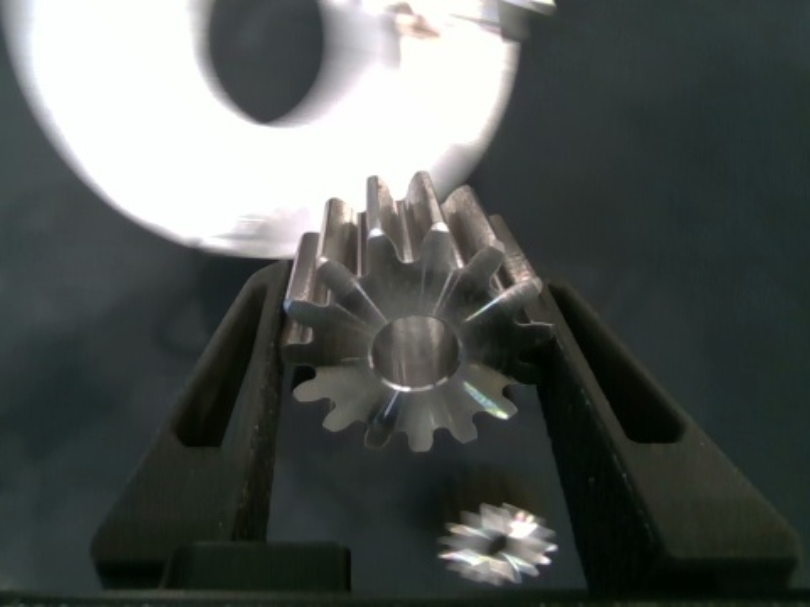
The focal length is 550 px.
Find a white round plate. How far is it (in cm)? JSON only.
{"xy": [142, 152], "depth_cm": 17.8}
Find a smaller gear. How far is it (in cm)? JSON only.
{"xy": [415, 346], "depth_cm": 10.4}
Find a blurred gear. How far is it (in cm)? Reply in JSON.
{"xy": [498, 538], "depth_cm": 21.7}
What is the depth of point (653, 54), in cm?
16.9
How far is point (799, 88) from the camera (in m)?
0.17
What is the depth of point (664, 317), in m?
0.20
